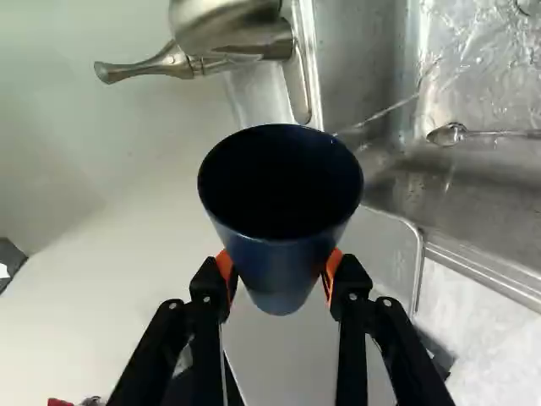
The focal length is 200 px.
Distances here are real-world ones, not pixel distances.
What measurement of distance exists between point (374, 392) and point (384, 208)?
0.911ft

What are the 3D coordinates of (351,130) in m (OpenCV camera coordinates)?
(0.137, -0.153, 0.381)

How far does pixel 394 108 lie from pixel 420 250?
0.284 metres

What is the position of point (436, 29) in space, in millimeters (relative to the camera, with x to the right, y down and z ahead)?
(256, -296, 314)

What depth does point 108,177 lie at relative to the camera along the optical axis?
1.147ft

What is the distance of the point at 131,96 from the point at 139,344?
1.265 ft

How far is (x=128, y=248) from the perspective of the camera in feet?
1.326

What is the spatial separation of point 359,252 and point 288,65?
0.371 metres

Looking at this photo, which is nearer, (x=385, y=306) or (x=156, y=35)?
(x=385, y=306)

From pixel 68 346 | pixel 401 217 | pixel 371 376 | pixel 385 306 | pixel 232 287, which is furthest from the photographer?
pixel 68 346

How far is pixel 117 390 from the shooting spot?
80 mm

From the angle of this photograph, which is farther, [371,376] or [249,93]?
[249,93]

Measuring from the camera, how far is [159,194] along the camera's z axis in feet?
1.316

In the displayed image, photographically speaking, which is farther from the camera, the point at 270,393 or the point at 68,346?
the point at 68,346

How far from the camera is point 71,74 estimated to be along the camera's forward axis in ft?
0.933

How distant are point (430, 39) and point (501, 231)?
0.324m

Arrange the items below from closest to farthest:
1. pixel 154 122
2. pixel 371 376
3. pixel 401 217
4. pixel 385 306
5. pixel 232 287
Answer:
pixel 385 306 < pixel 232 287 < pixel 401 217 < pixel 371 376 < pixel 154 122

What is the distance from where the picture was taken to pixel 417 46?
341 mm

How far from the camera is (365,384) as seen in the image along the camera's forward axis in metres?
0.083

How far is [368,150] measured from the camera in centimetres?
40.6

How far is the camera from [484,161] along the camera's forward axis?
13.27 inches

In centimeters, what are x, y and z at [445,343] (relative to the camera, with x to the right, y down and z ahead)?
(27.7, 21.9, 32.9)

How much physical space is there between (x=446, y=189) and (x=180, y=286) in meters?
0.583
